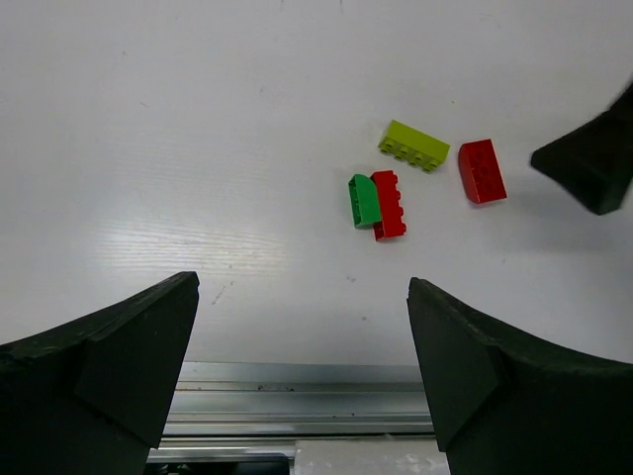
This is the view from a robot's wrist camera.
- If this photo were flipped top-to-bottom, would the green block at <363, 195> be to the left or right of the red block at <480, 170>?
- Left.
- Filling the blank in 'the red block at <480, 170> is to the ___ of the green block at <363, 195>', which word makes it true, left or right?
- Right.
